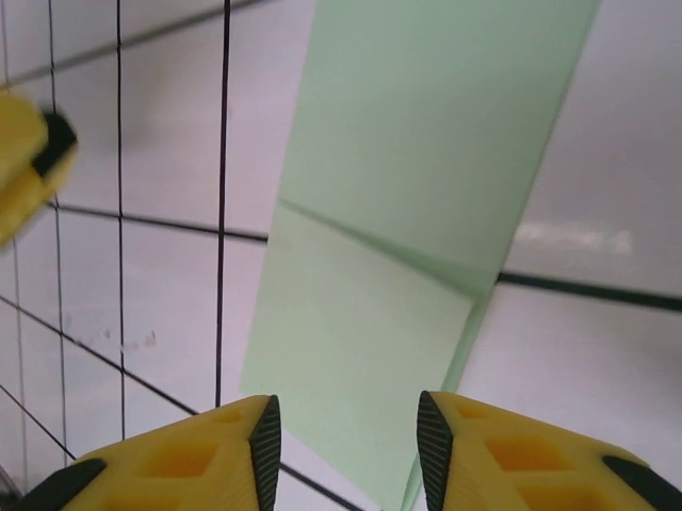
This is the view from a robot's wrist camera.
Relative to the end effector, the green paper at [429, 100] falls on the right.
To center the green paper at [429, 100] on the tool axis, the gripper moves 0.026 meters to the right and 0.058 meters up.
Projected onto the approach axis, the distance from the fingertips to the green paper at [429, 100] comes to 0.073 meters.
